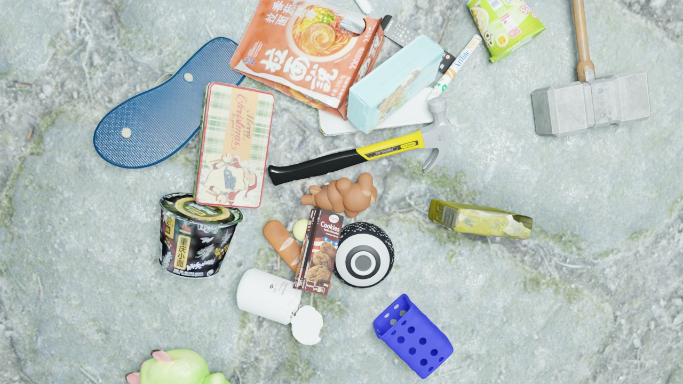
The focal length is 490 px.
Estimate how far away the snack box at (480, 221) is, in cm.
80.3
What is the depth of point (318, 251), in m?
0.830
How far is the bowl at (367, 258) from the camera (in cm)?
86.9
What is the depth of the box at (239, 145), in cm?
82.9
